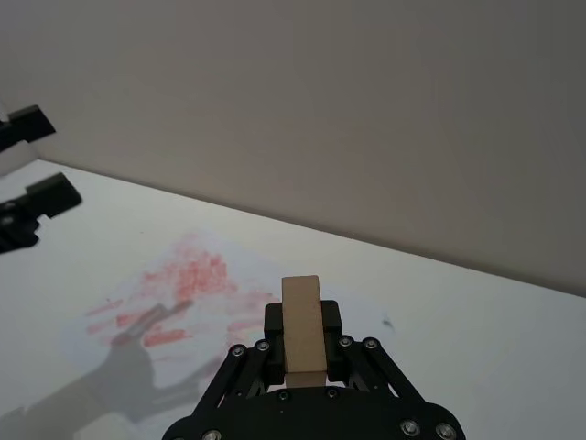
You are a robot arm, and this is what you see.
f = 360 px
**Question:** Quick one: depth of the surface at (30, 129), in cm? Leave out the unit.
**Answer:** 24.0

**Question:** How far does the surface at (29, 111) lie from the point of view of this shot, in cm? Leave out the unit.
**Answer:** 23.7

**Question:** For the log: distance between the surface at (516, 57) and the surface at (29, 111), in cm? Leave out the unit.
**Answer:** 34.8

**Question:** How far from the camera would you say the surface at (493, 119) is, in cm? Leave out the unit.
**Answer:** 29.7

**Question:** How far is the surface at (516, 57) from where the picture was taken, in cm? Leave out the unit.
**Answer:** 26.6

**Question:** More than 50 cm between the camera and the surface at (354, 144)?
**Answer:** no

